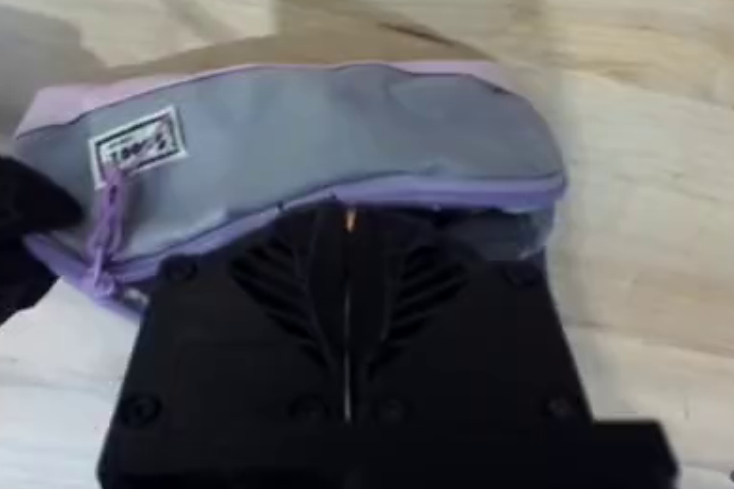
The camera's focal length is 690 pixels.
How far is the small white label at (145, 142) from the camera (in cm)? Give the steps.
Real size ~ 3.6 cm
Edges: (92, 162), (179, 131)
Size in pixels = sqrt((179 - 92)**2 + (162 - 131)**2) = 92 px
Distance = focal length * real size / size in pixels = 690 * 3.6 / 92 = 27.0 cm
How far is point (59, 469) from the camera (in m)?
0.42
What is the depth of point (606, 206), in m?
0.34
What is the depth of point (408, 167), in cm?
23.4
